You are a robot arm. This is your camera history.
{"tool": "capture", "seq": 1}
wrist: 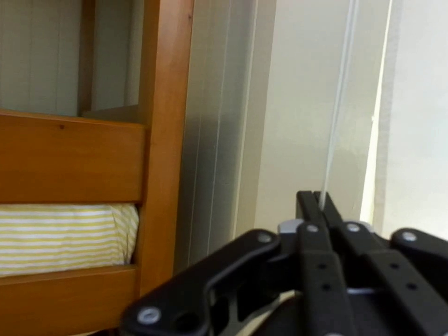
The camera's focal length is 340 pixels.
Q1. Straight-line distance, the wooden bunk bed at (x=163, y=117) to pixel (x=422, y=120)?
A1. 0.283 meters

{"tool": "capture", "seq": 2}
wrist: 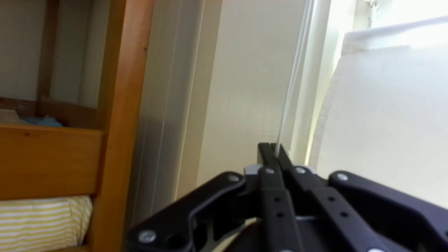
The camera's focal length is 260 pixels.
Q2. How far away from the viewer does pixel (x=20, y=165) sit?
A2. 0.319 meters

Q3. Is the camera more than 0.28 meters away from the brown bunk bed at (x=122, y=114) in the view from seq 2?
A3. yes

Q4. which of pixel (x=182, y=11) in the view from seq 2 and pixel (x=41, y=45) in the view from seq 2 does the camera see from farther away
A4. pixel (x=41, y=45) in the view from seq 2

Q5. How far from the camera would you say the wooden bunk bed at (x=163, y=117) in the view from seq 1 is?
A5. 0.416 meters

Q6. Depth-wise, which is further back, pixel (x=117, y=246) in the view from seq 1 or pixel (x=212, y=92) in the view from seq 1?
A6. pixel (x=212, y=92) in the view from seq 1

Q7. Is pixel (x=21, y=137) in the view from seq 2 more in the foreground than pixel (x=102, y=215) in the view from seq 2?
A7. yes

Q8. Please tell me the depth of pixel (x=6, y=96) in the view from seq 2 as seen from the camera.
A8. 1.194 meters

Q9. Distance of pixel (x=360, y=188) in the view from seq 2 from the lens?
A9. 0.111 meters

